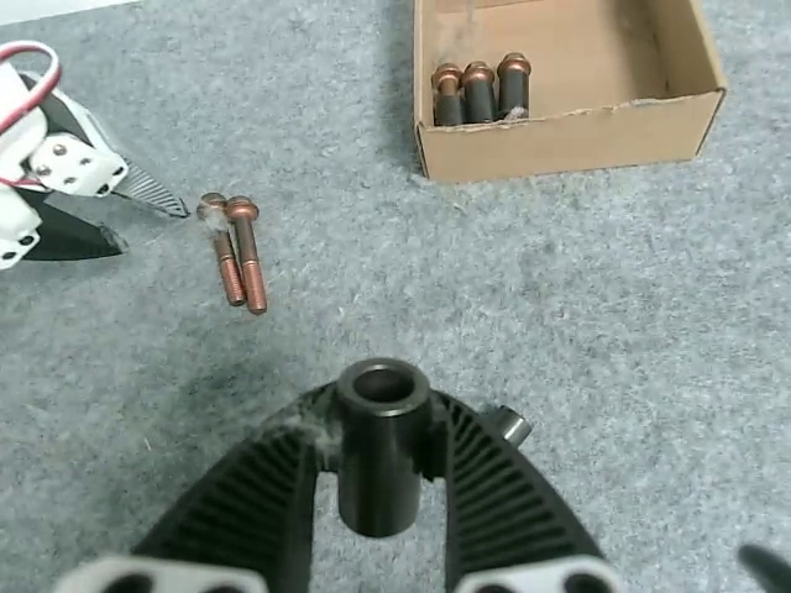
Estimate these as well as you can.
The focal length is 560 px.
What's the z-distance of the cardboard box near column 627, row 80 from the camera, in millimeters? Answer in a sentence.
The estimated depth of the cardboard box near column 627, row 80 from the camera is 353 millimeters.
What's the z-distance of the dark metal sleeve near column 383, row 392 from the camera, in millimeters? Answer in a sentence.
The estimated depth of the dark metal sleeve near column 383, row 392 from the camera is 122 millimeters.
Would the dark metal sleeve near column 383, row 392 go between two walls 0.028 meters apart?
yep
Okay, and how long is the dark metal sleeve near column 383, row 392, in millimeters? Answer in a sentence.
The span of the dark metal sleeve near column 383, row 392 along its longest direction is 39 millimeters.
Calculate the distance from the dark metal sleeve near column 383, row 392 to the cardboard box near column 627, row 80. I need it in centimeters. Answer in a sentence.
distance from the dark metal sleeve near column 383, row 392 to the cardboard box near column 627, row 80 is roughly 31.4 centimeters
